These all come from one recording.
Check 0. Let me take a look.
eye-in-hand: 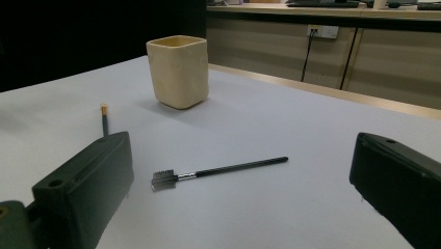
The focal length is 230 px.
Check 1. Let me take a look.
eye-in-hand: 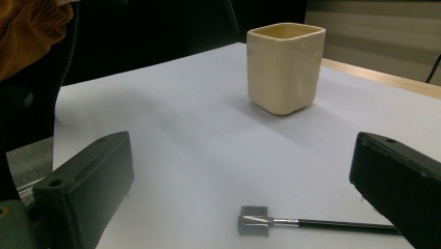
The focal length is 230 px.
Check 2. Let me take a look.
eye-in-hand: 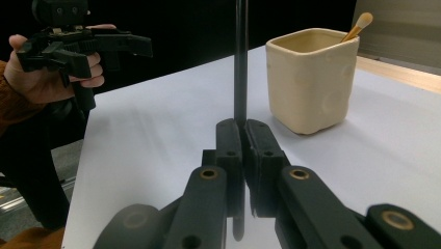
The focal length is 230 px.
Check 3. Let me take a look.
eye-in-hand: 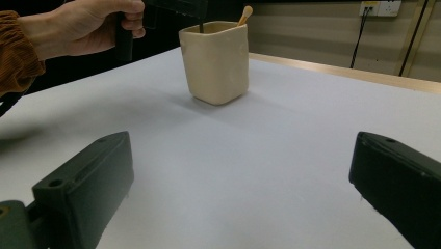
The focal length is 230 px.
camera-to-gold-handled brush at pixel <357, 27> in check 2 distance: 237 mm.
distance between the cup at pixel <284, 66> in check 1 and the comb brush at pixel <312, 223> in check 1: 181 mm.
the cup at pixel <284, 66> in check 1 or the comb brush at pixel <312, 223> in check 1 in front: The comb brush.
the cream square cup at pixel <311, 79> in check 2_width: 98 mm.
